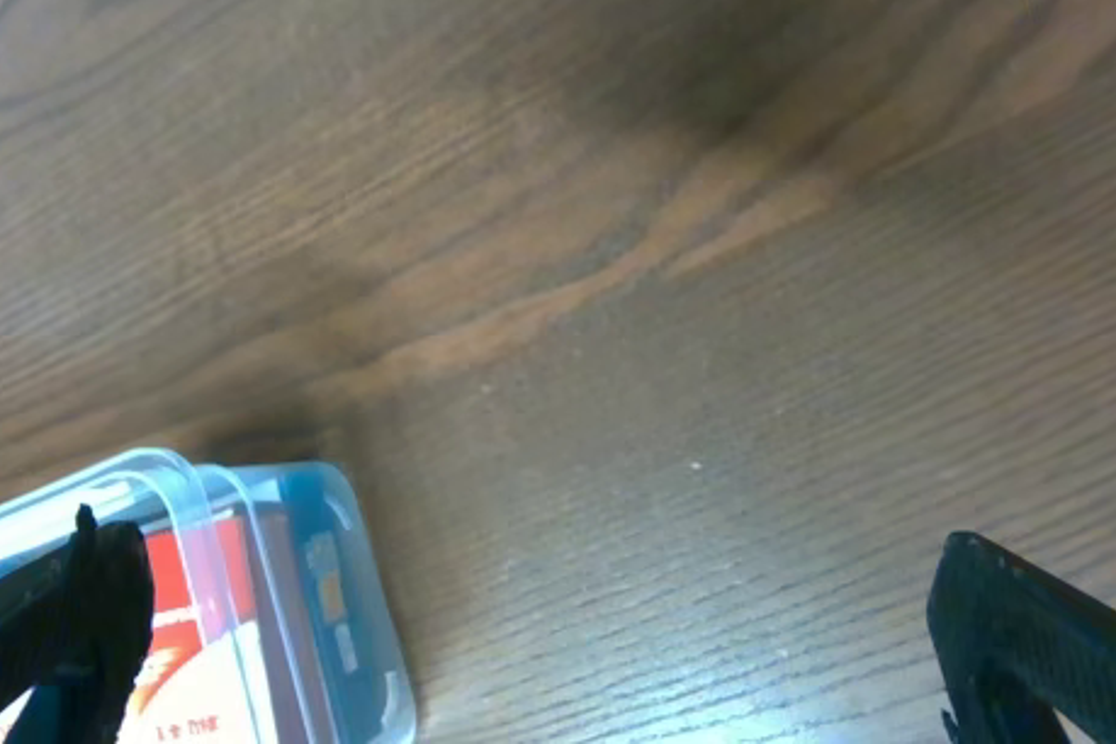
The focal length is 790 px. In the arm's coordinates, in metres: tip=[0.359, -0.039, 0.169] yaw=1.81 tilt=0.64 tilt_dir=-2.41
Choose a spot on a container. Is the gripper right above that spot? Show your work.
Container: at (273, 667)
Where the gripper would land: (720, 474)
Offset right in the image: about -0.132 m
Offset up in the image: about -0.060 m
Image right, in the arm's axes = (cos(yaw), sin(yaw)) = (cos(1.81), sin(1.81)) = (-0.237, 0.972)
Image up, in the arm's axes = (-sin(yaw), cos(yaw)) = (-0.972, -0.237)
Move = offset right * image right + offset up * image up = -0.132 * (-0.237, 0.972) + (-0.060) * (-0.972, -0.237) = (0.090, -0.114) m
New position = tip + move = (0.359, -0.039) + (0.090, -0.114) = (0.449, -0.153) m
Distance to move = sqrt(0.090^2 + (-0.114)^2) = 0.145 m
Lined up (within 0.02 m)? 0.145 >= 0.02, so no
